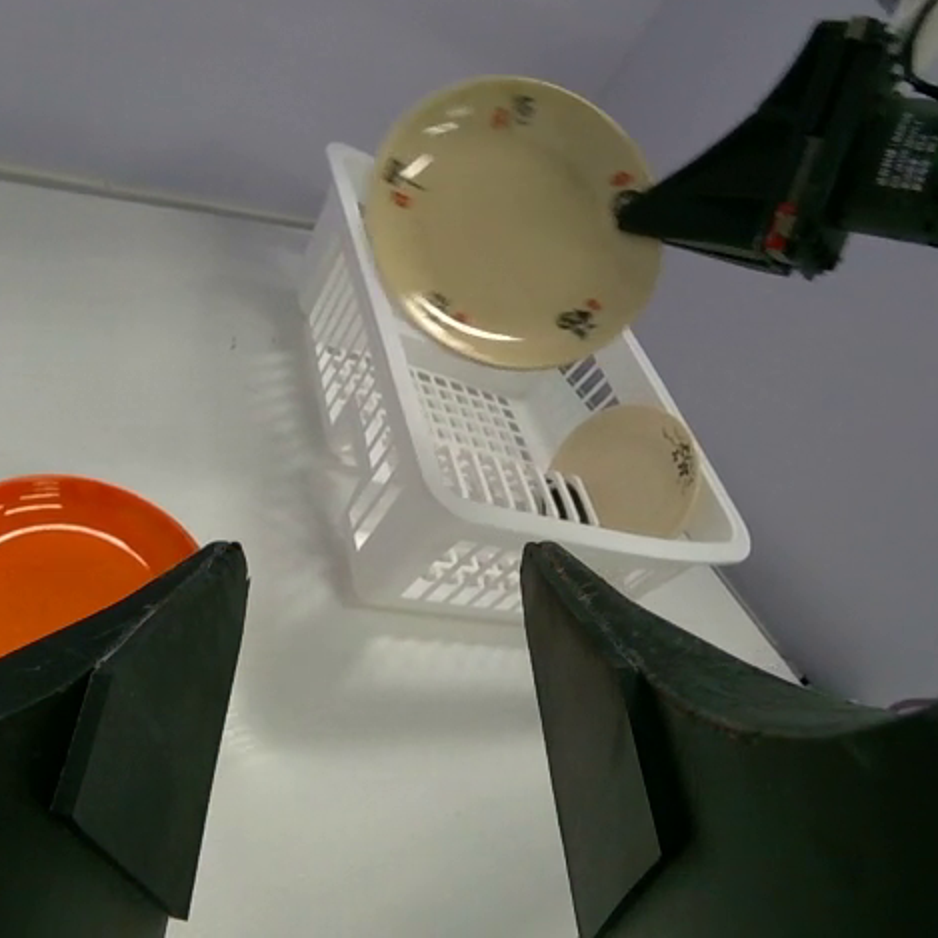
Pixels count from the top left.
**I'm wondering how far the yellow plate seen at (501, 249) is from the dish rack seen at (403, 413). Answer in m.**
0.126 meters

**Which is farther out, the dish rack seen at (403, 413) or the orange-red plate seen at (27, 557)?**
The dish rack

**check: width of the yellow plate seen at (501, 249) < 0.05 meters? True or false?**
False

